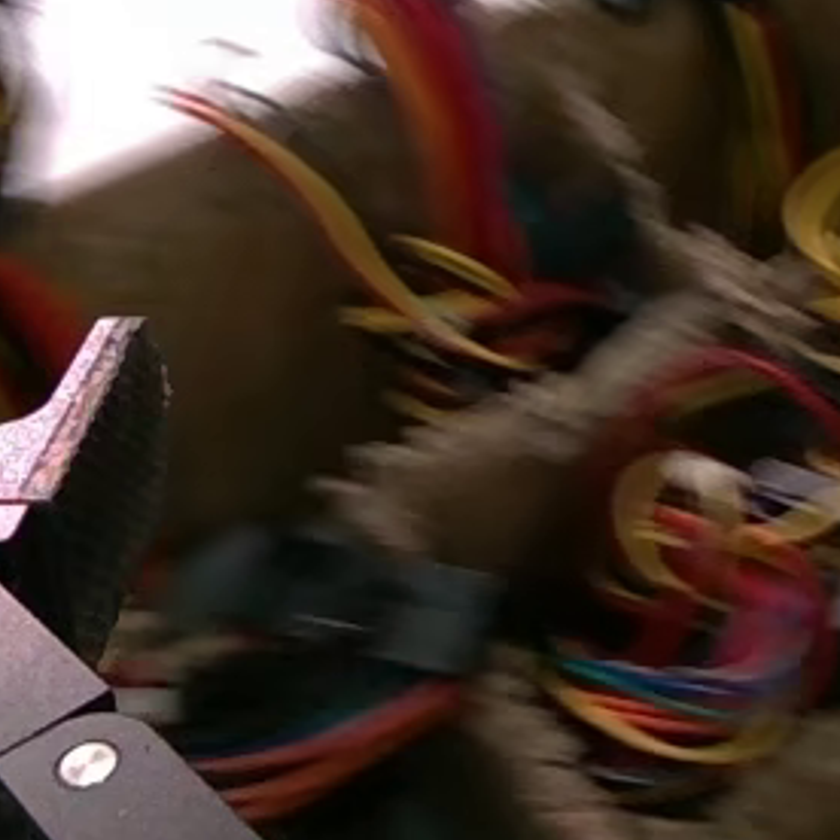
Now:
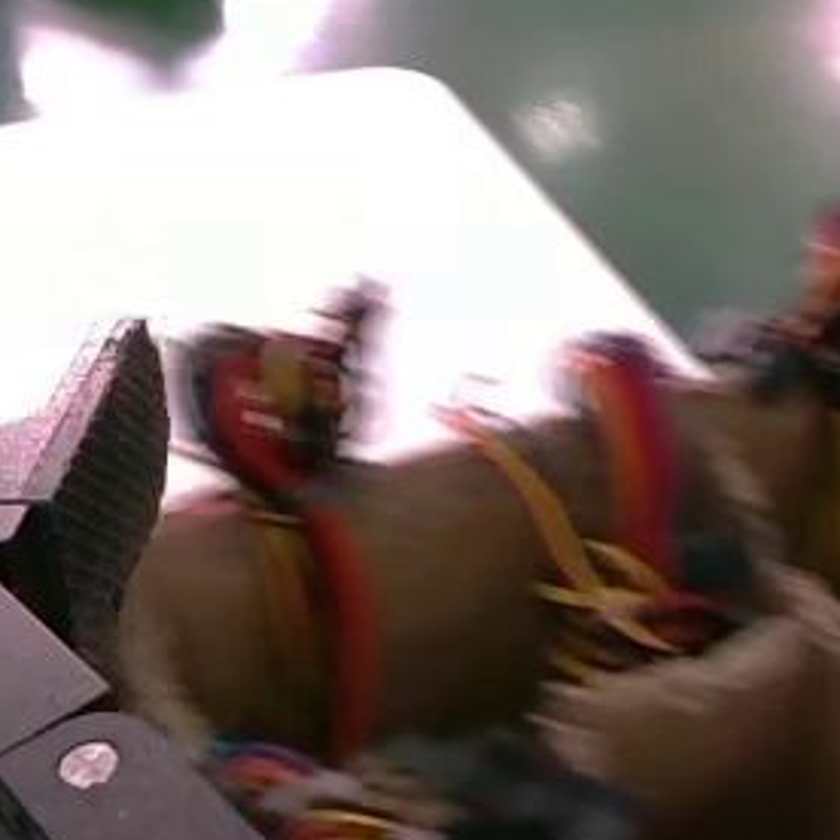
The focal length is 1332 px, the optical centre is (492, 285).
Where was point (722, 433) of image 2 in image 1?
[568, 67]
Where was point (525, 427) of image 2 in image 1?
[279, 102]
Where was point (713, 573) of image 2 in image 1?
[577, 254]
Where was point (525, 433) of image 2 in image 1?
[280, 111]
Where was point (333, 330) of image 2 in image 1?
out of view
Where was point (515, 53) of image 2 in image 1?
out of view
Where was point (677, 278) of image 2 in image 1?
out of view
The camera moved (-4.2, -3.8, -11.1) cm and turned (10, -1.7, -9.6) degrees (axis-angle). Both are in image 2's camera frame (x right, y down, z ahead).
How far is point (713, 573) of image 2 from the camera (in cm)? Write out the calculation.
Same point in image 1: (577, 254)
Lens distortion: small
With the camera's turn undone = (577, 254) rotated by (-10, 1.7, 9.6) degrees = (602, 505)
Shift in x = 602 - 713 = -111 px
Pixels from centre = 602 - 492 = 110 px
Depth = (focal length * move right - pixels from centre * move ahead) / shift = (1332 * (-4.2) - 110 * (-11.1)) / (-111) = (-5594.4 - (-1221)) / (-111) = -4373.4 / (-111) = 39.4 cm
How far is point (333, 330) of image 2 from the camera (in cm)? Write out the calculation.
Same point in image 1: out of view, so can't triangulate
Depth ≈ 37.8 cm
